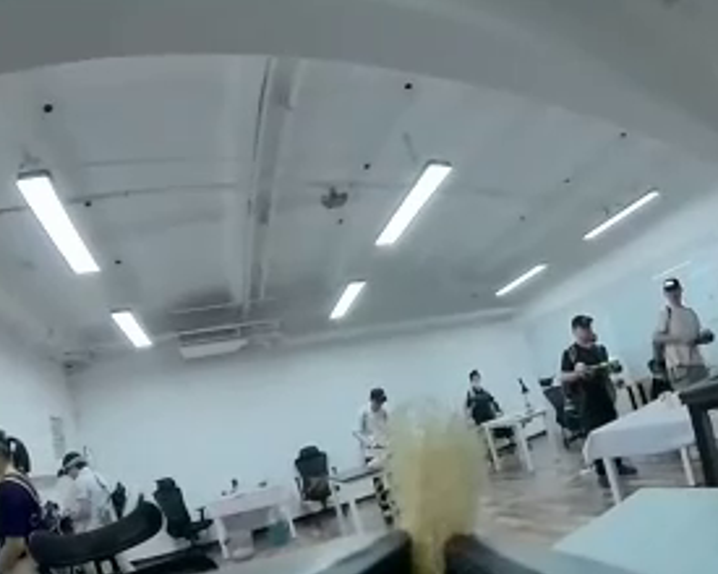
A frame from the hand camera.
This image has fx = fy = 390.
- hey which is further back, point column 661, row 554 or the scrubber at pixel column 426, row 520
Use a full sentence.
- Checking point column 661, row 554 against the scrubber at pixel column 426, row 520, the farther from the camera turns out to be point column 661, row 554.
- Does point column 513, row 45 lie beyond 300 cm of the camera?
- no
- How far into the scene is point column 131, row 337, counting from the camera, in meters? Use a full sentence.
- The estimated depth of point column 131, row 337 from the camera is 4.560 m.
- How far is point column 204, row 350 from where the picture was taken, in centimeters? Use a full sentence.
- The distance from the camera to point column 204, row 350 is 553.7 cm.
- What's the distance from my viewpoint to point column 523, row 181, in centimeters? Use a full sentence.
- Point column 523, row 181 sits 452.4 cm from the camera.
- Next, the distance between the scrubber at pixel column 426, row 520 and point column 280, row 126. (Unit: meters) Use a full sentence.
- From the scrubber at pixel column 426, row 520 to point column 280, row 126 it is 3.187 m.
